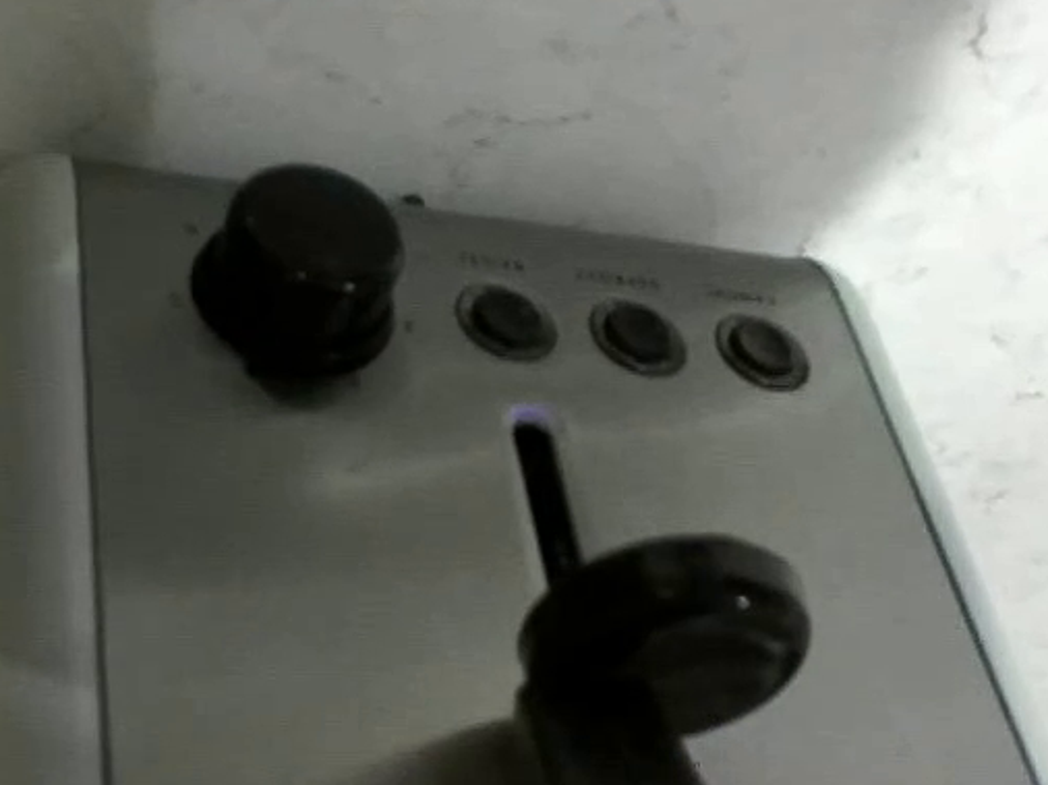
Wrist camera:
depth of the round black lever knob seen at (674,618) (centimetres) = 15.9
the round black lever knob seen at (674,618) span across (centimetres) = 1.7
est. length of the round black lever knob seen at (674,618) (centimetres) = 2.8
